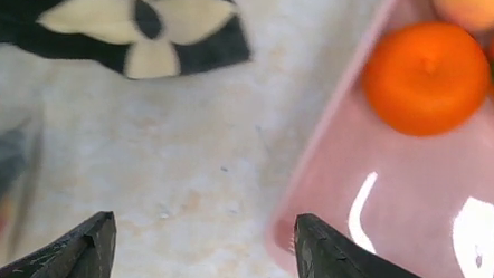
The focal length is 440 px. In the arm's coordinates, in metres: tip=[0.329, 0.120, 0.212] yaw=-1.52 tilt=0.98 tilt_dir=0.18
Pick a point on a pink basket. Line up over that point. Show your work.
Pink basket: at (468, 207)
Where the gripper would land: (256, 211)
Error right in the picture ≈ 0.155 m
Error up in the picture ≈ 0.004 m
Picture right, in the arm's axes = (cos(yaw), sin(yaw)) = (cos(-1.52), sin(-1.52)) = (0.051, -0.999)
Picture up, in the arm's axes = (-sin(yaw), cos(yaw)) = (0.999, 0.051)
Move = error right × picture right + error up × picture up = 0.155 × (0.051, -0.999) + 0.004 × (0.999, 0.051) = (0.012, -0.155) m
Target = tip + move = (0.329, 0.120) + (0.012, -0.155) = (0.341, -0.035) m
Distance to move = √(0.012² + (-0.155)²) = 0.155 m
Lined up before moving (within 0.02 m)? 0.155 ≥ 0.02, so no
